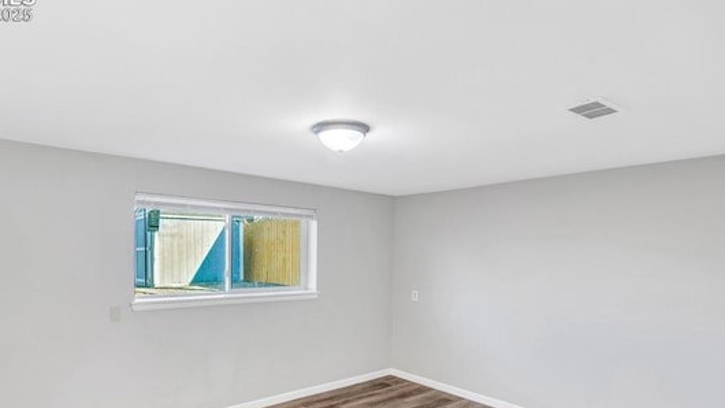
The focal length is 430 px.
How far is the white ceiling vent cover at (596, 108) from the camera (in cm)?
215.2
